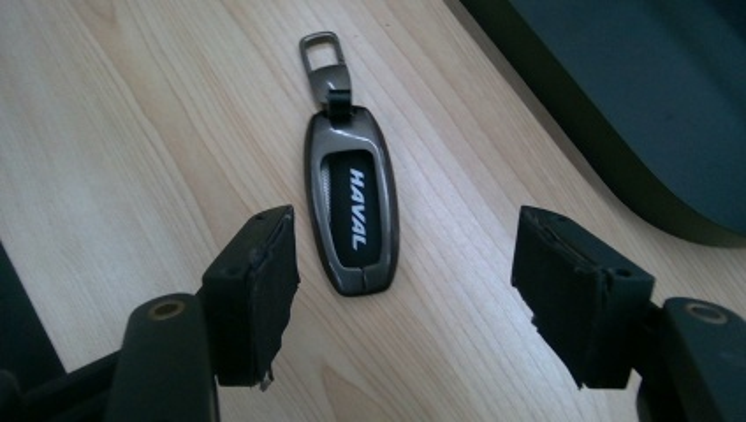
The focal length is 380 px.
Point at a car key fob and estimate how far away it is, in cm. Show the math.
Position in the image: (351, 189)
Opposite edges: (304, 169), (388, 156)
Size in pixels = √((388 − 304)² + (169 − 156)²) = 85 px
Real size ≈ 3.9 cm
Distance = focal length × real size ÷ size in pixels = 380 × 3.9 ÷ 85 = 17.4 cm
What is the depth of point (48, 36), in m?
0.20
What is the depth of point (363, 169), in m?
0.18
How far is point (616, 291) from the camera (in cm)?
6.7
